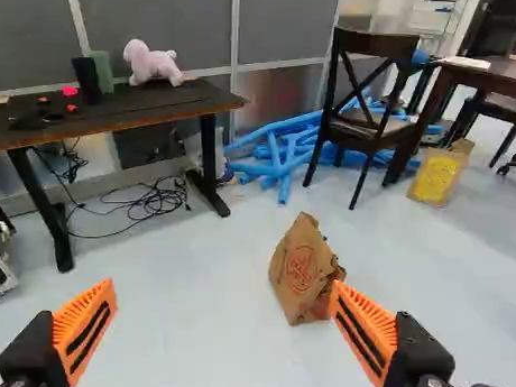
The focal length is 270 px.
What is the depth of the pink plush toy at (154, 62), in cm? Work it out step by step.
Actual span ≈ 24.2 cm
Endpoints: (128, 62), (175, 63)
Apparent span = sqrt((175 - 128)^2 + (63 - 62)^2) = 47 px
Distance from the camera = focal length * actual span / apparent span = 270 * 24.2 / 47 = 139.0 cm
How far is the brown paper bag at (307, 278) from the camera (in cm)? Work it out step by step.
Actual span ≈ 39.3 cm
Endpoints: (285, 233), (327, 317)
Apparent span = sqrt((327 - 285)^2 + (317 - 233)^2) = 94 px
Distance from the camera = focal length * actual span / apparent span = 270 * 39.3 / 94 = 112.9 cm
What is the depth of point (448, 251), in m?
1.441
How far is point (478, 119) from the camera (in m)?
3.108
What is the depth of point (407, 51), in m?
1.105
